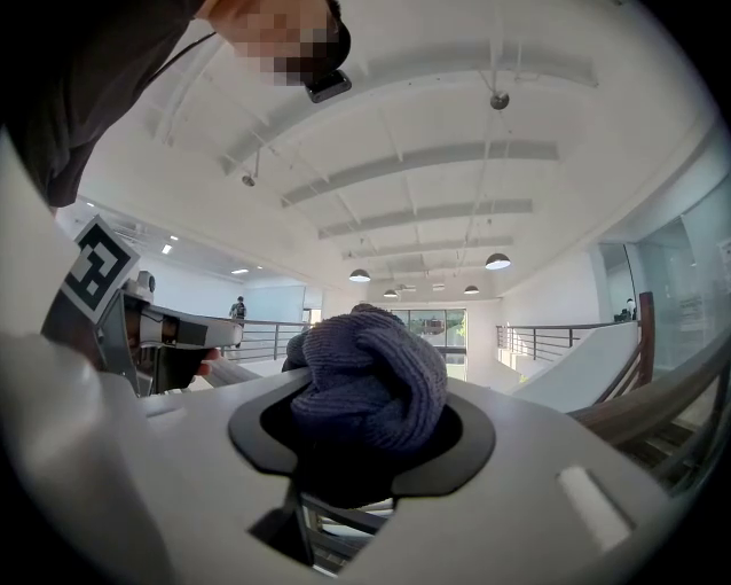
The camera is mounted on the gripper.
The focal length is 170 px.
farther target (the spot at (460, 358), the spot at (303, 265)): the spot at (460, 358)
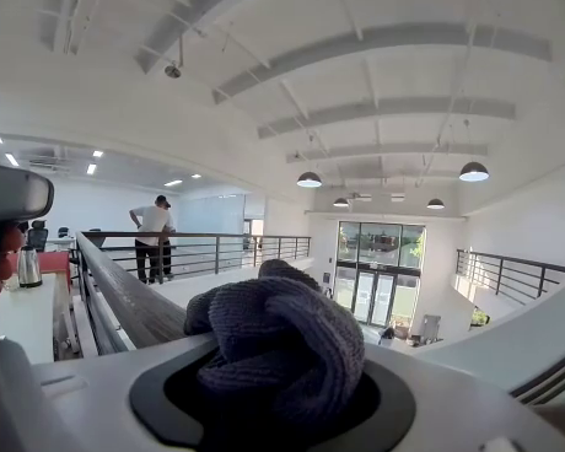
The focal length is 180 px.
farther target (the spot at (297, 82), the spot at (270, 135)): the spot at (270, 135)
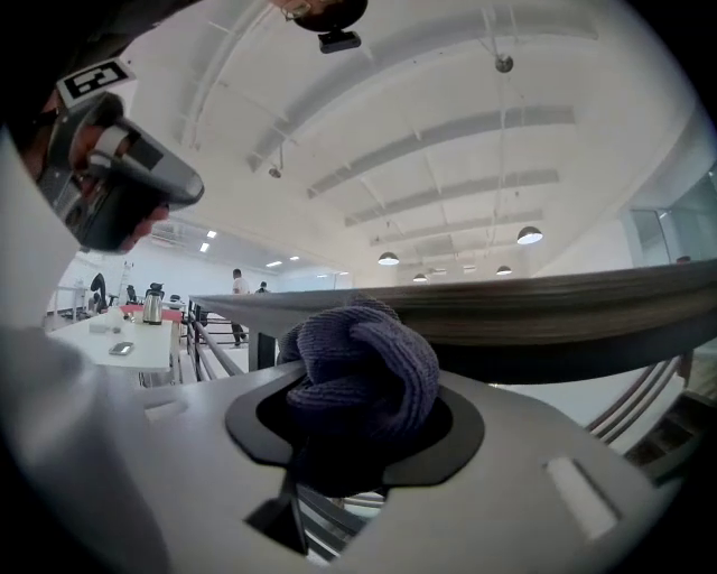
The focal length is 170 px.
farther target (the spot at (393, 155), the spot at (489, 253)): the spot at (489, 253)
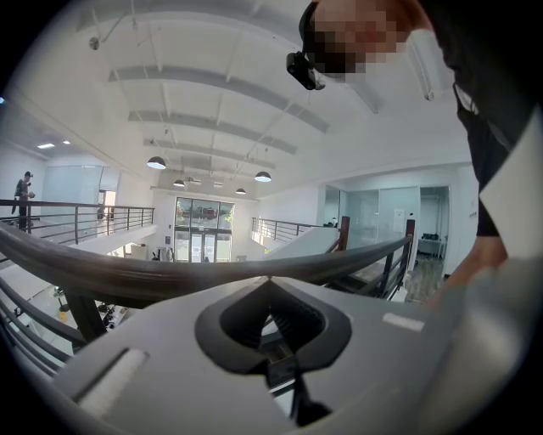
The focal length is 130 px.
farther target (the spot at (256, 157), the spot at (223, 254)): the spot at (223, 254)
